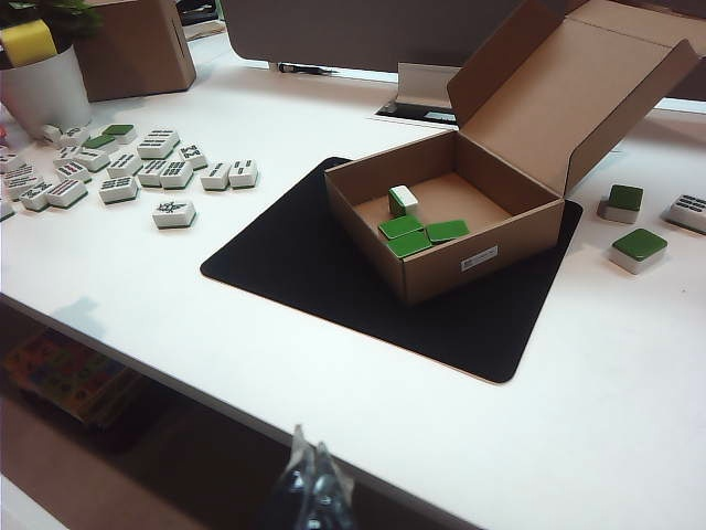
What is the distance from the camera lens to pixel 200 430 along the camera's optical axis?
50.30 inches

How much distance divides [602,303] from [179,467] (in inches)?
42.46

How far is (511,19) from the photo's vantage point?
0.602 meters

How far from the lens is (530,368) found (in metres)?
0.428

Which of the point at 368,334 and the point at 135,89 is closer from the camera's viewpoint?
the point at 368,334

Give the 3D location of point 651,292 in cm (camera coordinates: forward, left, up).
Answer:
(48.1, -27.8, -2.7)

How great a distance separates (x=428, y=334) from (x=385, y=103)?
0.554 metres

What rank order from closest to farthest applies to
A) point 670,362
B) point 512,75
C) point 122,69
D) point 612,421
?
1. point 612,421
2. point 670,362
3. point 512,75
4. point 122,69

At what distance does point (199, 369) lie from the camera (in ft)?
1.530

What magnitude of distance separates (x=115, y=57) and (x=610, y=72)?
0.890 metres

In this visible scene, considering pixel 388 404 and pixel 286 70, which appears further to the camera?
pixel 286 70

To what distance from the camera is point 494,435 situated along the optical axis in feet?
1.261

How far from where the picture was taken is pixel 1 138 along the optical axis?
906mm

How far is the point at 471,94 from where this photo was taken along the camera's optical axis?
2.081 feet

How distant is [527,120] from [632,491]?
0.409 metres

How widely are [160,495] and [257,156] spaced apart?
0.842 metres

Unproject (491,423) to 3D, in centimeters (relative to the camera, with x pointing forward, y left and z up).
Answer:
(39.3, -10.3, -12.5)

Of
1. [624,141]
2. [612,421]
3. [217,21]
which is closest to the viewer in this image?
[612,421]

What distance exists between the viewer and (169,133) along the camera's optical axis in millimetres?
833

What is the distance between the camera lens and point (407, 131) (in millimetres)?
798

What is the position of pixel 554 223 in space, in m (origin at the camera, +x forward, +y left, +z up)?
(0.520, -0.202, 0.041)

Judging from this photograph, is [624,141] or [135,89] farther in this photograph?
[135,89]

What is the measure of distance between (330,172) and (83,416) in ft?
2.999
